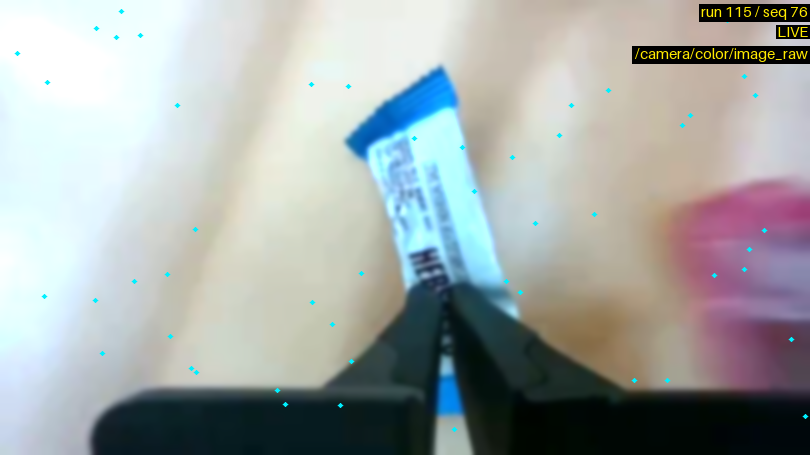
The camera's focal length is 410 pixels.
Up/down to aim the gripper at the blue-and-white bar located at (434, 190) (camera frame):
Up
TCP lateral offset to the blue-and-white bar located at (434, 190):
Left 4 mm
